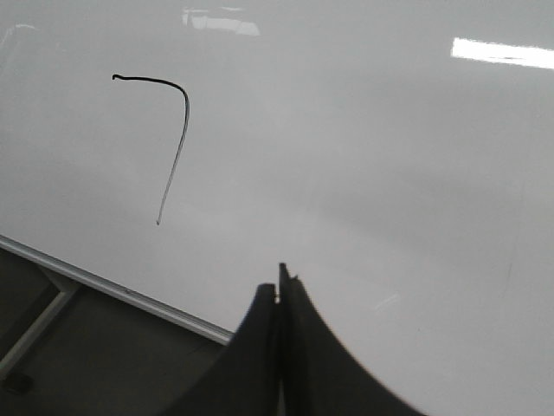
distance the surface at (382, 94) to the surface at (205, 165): 18.0 cm
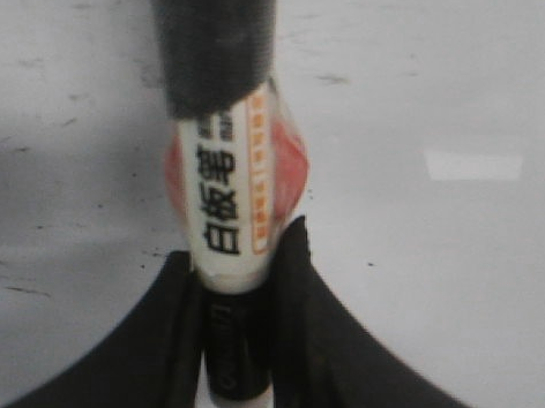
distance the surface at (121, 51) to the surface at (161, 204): 4.7 cm
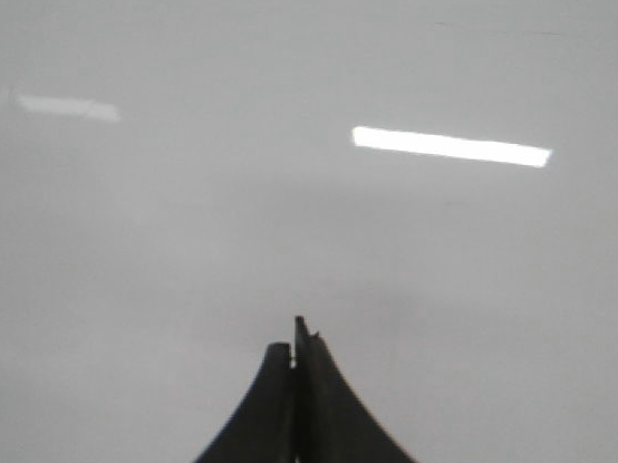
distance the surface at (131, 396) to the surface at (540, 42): 33.0 cm
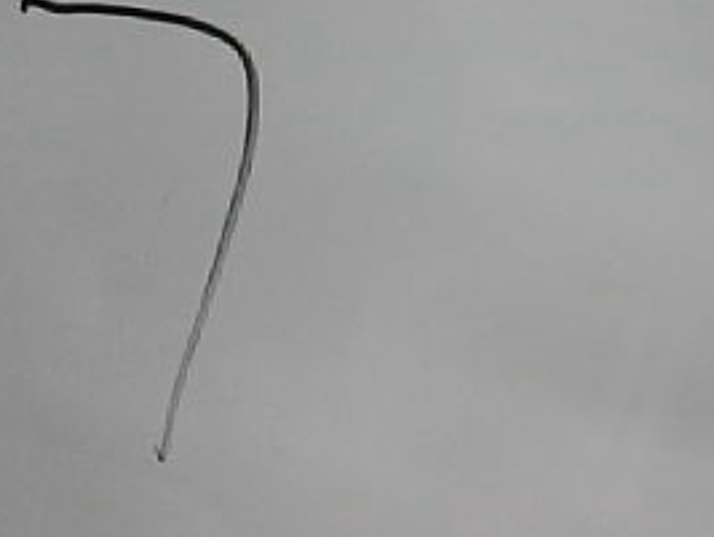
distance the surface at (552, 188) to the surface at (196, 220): 13.0 cm
